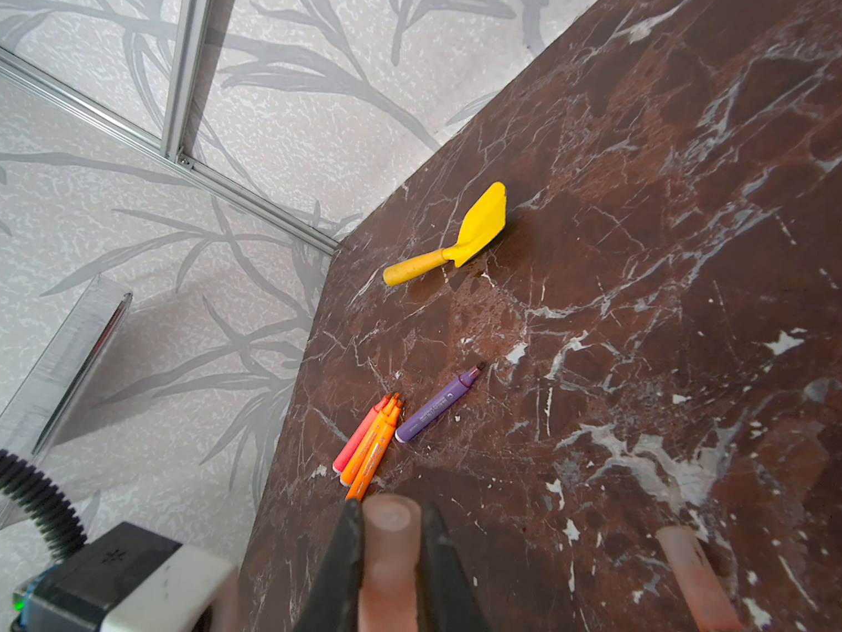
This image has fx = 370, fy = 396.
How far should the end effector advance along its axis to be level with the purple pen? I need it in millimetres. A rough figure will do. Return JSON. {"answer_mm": 213}
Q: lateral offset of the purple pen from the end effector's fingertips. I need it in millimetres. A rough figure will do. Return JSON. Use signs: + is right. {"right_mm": 50}
